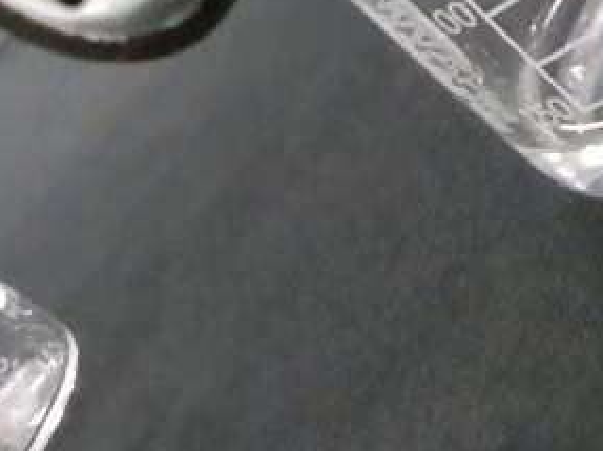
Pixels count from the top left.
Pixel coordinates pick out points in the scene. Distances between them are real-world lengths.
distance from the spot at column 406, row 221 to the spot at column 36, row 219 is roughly nine inches
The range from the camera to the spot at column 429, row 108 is nine inches.
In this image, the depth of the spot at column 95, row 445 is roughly ten inches.
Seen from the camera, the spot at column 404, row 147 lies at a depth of nine inches.
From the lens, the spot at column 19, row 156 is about nineteen inches away.
